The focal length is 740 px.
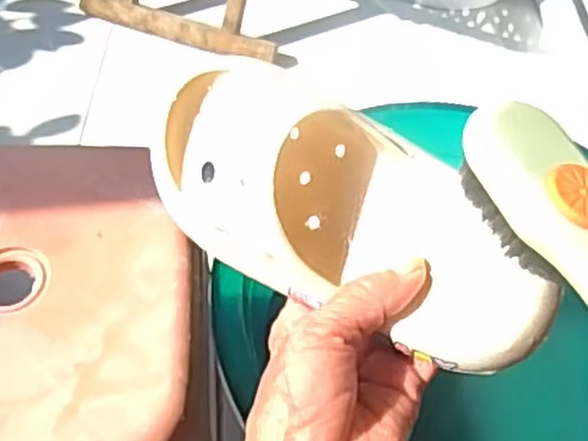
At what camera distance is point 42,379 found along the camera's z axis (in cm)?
45.7

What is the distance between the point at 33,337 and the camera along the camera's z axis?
0.472 metres

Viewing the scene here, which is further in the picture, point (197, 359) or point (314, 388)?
point (197, 359)

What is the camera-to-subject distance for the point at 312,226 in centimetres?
35.0

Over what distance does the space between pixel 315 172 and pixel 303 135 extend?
20 mm

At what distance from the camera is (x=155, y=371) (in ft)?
1.518

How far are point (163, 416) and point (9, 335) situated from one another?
0.365 ft

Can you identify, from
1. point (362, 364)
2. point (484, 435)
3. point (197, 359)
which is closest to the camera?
point (362, 364)

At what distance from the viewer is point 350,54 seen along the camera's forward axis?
1075 mm

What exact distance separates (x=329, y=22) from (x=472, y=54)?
22.7 cm

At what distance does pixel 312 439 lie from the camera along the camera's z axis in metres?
0.283

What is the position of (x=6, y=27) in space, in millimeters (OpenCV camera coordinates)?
(-424, -286, 1065)

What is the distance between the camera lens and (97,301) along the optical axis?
1.612 ft

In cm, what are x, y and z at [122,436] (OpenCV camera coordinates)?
(-9.6, 11.8, 43.8)

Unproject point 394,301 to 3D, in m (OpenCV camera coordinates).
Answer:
(0.041, 0.032, 0.312)

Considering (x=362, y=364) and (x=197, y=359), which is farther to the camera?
(x=197, y=359)

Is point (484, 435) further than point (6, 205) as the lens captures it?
Yes

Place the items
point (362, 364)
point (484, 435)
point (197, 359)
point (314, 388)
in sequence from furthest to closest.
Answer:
point (484, 435), point (197, 359), point (362, 364), point (314, 388)

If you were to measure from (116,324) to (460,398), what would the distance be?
356 millimetres

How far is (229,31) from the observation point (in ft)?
3.428

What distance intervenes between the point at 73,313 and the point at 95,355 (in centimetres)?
3.4

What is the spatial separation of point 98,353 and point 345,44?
2.437 feet

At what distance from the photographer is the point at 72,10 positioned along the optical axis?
1099 millimetres
